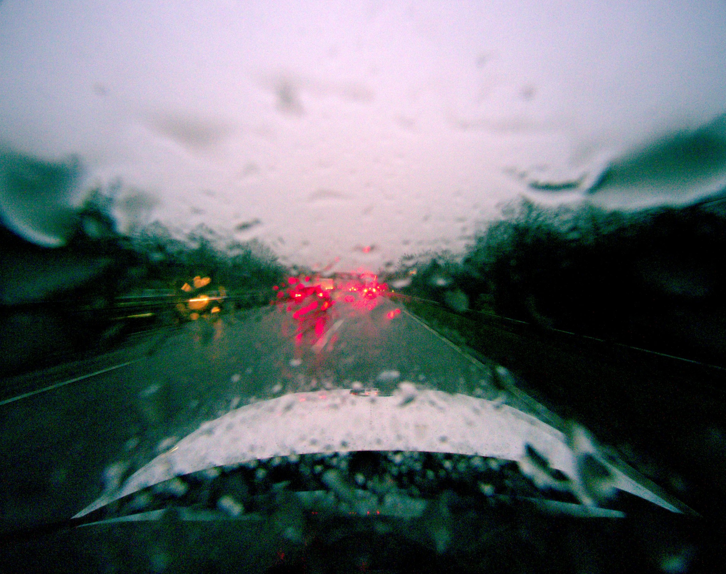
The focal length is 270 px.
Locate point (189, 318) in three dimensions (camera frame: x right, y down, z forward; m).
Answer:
(-8.93, 1.63, 13.60)

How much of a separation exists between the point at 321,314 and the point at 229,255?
37.8 ft

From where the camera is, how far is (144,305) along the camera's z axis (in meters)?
12.7

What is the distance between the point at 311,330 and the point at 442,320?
7236mm

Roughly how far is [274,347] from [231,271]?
690 inches

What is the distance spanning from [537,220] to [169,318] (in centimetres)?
2319

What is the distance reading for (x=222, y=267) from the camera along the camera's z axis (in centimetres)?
2180

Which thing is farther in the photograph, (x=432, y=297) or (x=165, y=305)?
(x=432, y=297)

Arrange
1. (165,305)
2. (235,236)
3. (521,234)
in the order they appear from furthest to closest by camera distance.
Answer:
1. (235,236)
2. (521,234)
3. (165,305)

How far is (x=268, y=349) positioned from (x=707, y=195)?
1781cm

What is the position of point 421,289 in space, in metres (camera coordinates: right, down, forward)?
(4.33, 0.31, 21.77)

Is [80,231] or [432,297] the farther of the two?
[80,231]

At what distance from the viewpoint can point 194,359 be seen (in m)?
5.83

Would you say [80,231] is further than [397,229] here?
Yes

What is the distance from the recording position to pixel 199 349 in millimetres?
6694

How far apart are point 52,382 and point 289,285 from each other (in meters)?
10.6

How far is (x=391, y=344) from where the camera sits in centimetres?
720

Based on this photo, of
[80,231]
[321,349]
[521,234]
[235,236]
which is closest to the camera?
[321,349]

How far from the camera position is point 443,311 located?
50.0ft

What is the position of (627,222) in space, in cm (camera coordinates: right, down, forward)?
(1058, -253, 1107)

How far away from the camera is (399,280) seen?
22032 mm

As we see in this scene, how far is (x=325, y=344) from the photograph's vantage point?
7.27 meters

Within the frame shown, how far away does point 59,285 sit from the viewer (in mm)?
36539
